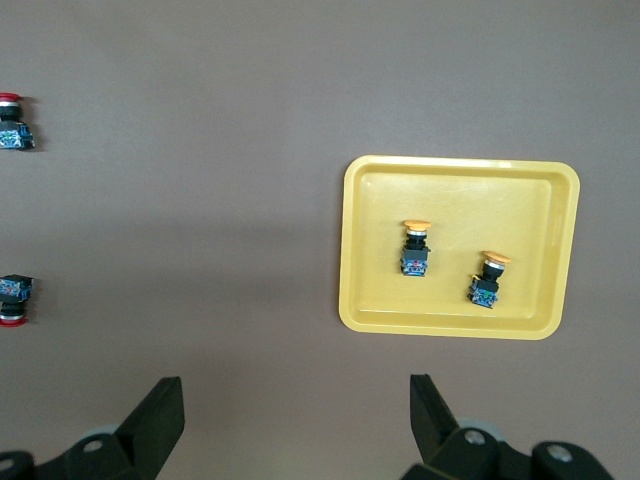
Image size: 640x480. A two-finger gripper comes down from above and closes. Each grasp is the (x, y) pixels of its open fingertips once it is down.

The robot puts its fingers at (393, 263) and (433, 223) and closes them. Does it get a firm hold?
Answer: Yes

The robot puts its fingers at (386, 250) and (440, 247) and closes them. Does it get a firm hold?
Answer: Yes

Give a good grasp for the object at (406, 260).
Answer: [[395, 245], [433, 249]]

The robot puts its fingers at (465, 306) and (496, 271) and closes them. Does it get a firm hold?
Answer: No

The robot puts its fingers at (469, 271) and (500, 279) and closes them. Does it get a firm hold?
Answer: Yes

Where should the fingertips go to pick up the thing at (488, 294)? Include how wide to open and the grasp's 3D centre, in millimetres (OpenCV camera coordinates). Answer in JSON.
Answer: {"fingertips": [[467, 272], [500, 282]], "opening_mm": 53, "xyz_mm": [246, 55, 587]}

